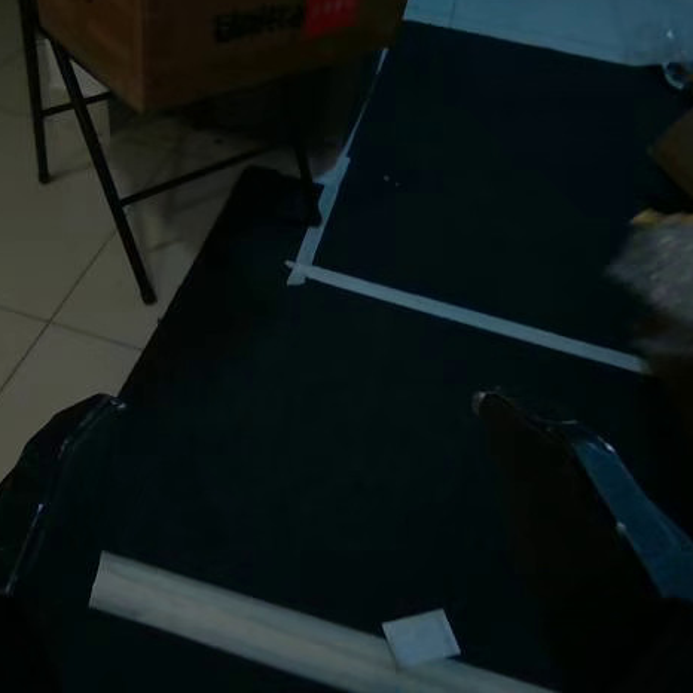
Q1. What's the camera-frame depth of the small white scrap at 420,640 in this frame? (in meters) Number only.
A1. 0.728

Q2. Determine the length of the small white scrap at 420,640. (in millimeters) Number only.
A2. 80

